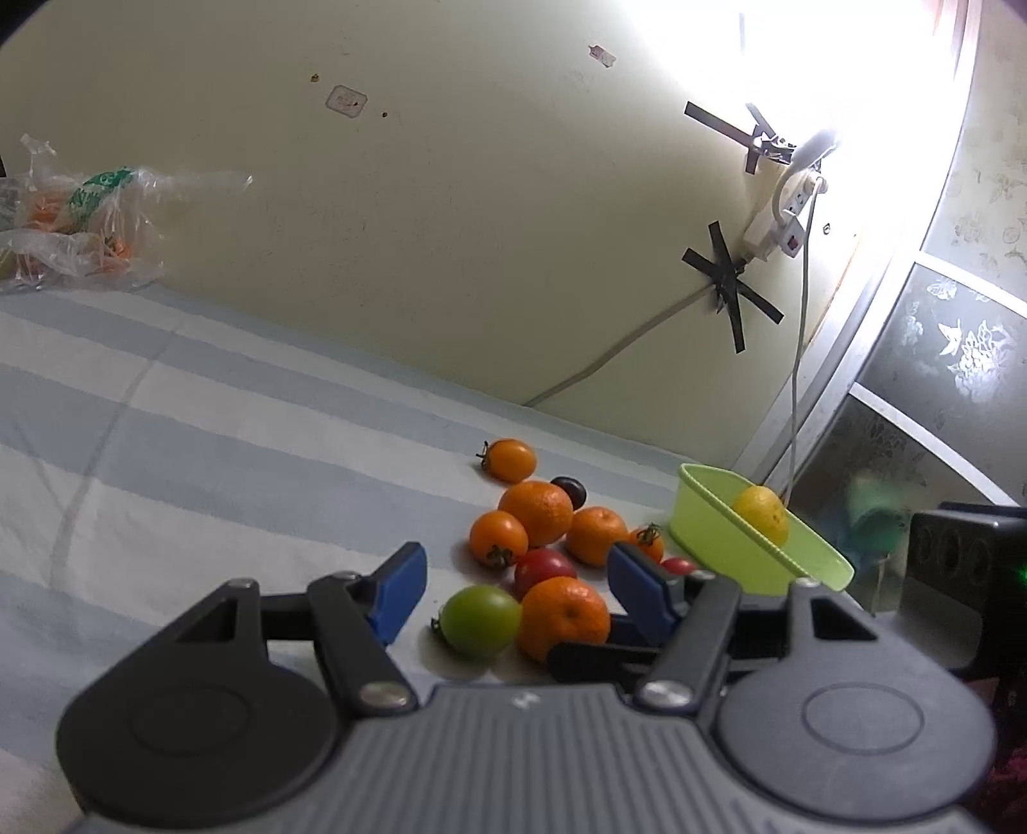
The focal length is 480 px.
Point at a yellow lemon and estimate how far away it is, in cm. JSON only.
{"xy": [757, 505], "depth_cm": 39.5}
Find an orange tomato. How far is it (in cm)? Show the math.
Pixel: (497, 539)
Opposite edges: (473, 555), (521, 523)
Apparent size = √((521 − 473)² + (555 − 523)²) = 58 px
Real size ≈ 2.8 cm
Distance = focal length × real size / apparent size = 480 × 2.8 / 58 = 23.2 cm
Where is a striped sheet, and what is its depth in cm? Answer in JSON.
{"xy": [180, 444], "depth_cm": 18.5}
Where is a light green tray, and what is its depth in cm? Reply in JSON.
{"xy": [707, 528], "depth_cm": 34.9}
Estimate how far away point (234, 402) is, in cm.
24.1
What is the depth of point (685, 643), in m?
0.072
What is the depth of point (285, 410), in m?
0.265
